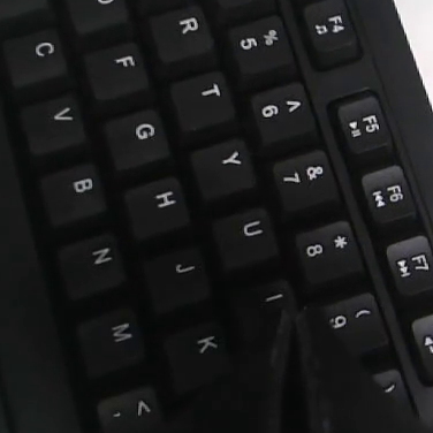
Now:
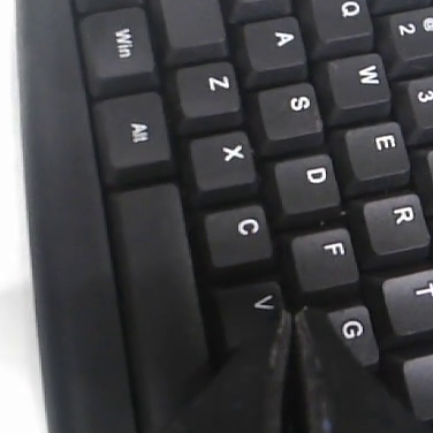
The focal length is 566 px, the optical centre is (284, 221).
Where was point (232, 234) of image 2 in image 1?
[29, 57]
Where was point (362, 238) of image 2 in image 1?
[152, 51]
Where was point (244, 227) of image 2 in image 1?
[41, 50]
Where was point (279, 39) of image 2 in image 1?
out of view
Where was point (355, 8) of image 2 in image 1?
out of view
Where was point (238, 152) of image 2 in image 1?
out of view
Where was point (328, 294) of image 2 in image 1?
[122, 102]
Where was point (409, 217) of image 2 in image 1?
[194, 27]
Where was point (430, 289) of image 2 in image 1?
[214, 90]
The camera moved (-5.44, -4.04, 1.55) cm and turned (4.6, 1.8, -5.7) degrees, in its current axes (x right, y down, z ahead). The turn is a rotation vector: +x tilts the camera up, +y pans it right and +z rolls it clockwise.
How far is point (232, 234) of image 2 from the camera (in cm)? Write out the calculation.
In image 1: (29, 57)
Lens distortion: small
Corrected for the turn = (29, 57) rotated by (-4.6, -1.8, 5.7) degrees = (28, 78)
Shift in x = 28 - 232 = -204 px
Pixels from centre = 28 - 284 = -256 px
Depth = (focal length * move right - pixels from centre * move ahead) / shift = (566 * (-5.44) - (-256) * 1.55) / (-204) = (-3079.04 - (-396.8)) / (-204) = -2682.24 / (-204) = 13.1 cm
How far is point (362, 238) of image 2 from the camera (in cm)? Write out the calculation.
In image 1: (152, 51)
Lens distortion: small
Corrected for the turn = (152, 51) rotated by (-4.6, -1.8, 5.7) degrees = (151, 86)
Shift in x = 151 - 362 = -211 px
Pixels from centre = 151 - 284 = -133 px
Depth = (focal length * move right - pixels from centre * move ahead) / shift = (566 * (-5.44) - (-133) * 1.55) / (-211) = (-3079.04 - (-206.15)) / (-211) = -2872.89 / (-211) = 13.6 cm
